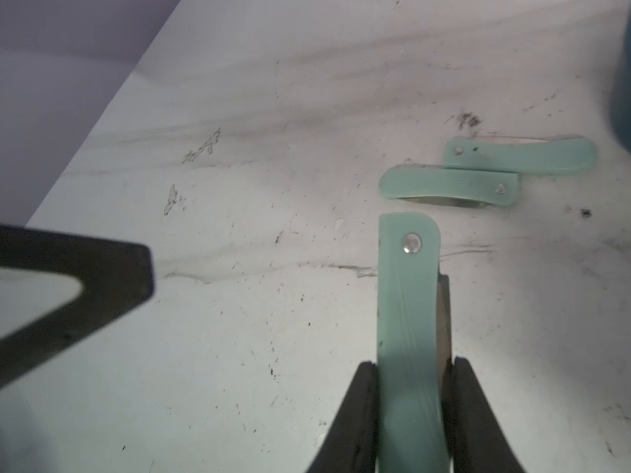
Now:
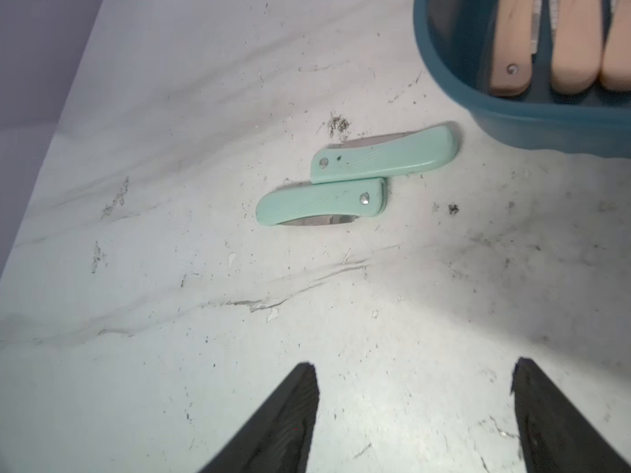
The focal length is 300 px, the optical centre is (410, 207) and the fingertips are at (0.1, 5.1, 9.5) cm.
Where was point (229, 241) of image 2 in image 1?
[338, 206]
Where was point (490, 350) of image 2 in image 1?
[618, 343]
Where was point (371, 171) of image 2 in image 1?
[509, 165]
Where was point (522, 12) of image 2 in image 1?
out of view
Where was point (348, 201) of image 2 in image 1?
[482, 189]
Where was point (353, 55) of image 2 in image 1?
[487, 62]
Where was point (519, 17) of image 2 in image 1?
out of view
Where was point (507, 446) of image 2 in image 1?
out of view
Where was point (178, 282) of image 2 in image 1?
[272, 238]
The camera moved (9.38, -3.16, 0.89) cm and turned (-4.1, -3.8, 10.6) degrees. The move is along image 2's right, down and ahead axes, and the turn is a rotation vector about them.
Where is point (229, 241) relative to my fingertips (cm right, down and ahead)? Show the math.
In image 1: (338, 206)
Lens distortion: small
Without the rotation = (338, 206) rotated by (4.1, 3.8, -10.6) degrees = (358, 196)
Disparity in x = 358 - 229 = 129 px
Pixels from centre = 358 - 410 = -52 px
Depth = (focal length × move right - pixels from centre × move ahead) / disparity = (300 × 9.38 - (-52) × 0.89) / 129 = (2814 - (-46.28)) / 129 = 2860.28 / 129 = 22.2 cm
Right of the camera ≈ -13.3 cm
Down from the camera ≈ 2.3 cm
Offset = (right, down, depth) - fingertips = (-13.3, 2.3, 22.2) - (0.1, 5.1, 9.5) = (-13.4, -2.8, 12.7) cm
Between the fingers? no
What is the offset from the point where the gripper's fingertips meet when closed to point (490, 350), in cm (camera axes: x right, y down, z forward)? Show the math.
In image 1: (618, 343)
Lens distortion: small
Without the rotation = (618, 343) rotated by (4.1, 3.8, -10.6) degrees = (664, 281)
Disparity in x = 664 - 490 = 174 px
Pixels from centre = 664 - 410 = 254 px
Depth = (focal length × move right - pixels from centre × move ahead) / disparity = (300 × 9.38 - 254 × 0.89) / 174 = (2814 - 226.06) / 174 = 2587.94 / 174 = 14.9 cm
Right of the camera ≈ 3.9 cm
Down from the camera ≈ 6.6 cm
Offset = (right, down, depth) - fingertips = (3.9, 6.6, 14.9) - (0.1, 5.1, 9.5) = (3.8, 1.5, 5.4) cm
Between the fingers? no
